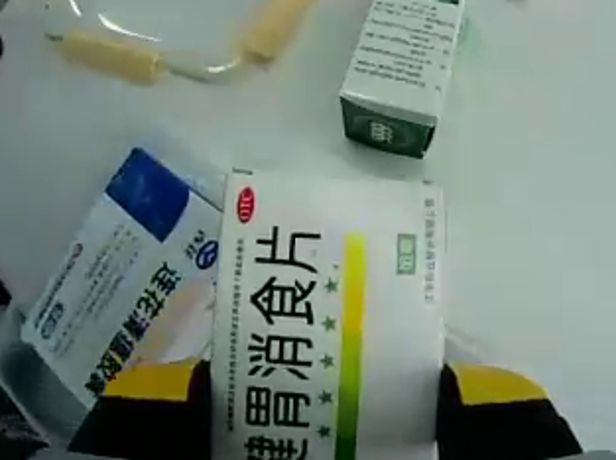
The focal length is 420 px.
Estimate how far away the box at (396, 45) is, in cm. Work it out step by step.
True span ≈ 4.9 cm
Edges: (361, 34), (451, 64)
Span in the image = √((451 − 361)² + (64 − 34)²) = 95 px
Depth = focal length × true span / span in the image = 420 × 4.9 / 95 = 21.7 cm
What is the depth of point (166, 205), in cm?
18.1
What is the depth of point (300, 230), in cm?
10.3
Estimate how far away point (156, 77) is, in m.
0.275
